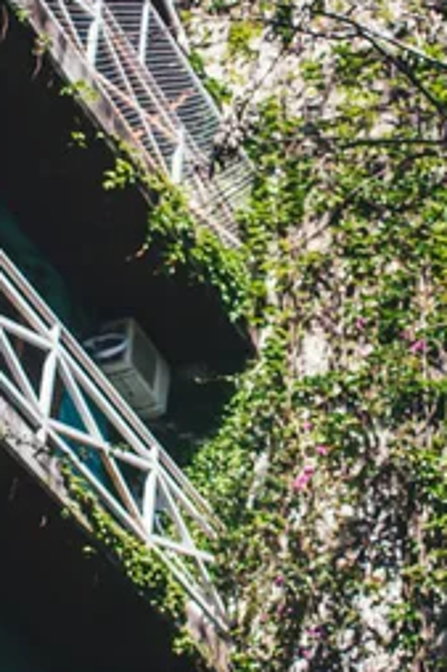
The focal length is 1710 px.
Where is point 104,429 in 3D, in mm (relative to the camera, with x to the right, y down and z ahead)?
(-867, 684, 12467)

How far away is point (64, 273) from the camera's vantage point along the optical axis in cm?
1246

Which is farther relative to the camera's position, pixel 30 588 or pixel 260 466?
pixel 260 466

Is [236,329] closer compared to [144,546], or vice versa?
[144,546]

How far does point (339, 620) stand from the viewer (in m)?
11.2

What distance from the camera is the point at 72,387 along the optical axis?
9.87 metres

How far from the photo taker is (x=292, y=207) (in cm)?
1387

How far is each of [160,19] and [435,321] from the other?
3756mm

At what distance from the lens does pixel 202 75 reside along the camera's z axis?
15678mm

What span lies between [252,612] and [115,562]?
2002 millimetres

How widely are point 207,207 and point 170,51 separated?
1589mm

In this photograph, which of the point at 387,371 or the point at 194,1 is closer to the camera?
the point at 387,371

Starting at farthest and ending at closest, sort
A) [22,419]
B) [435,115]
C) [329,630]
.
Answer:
[435,115]
[329,630]
[22,419]

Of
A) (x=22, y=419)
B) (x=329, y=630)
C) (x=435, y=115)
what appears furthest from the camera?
(x=435, y=115)

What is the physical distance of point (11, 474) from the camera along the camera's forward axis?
9.04 m

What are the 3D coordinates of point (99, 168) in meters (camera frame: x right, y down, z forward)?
(-0.86, -1.17, 11.86)

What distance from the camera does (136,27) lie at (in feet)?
46.0

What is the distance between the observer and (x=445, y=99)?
13.7 metres

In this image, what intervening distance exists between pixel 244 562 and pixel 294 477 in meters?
0.74

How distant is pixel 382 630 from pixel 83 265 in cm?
345

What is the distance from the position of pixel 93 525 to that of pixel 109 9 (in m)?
5.64

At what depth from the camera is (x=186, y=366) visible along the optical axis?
1317 cm

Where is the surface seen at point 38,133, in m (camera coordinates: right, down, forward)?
(-1.26, -1.38, 11.65)
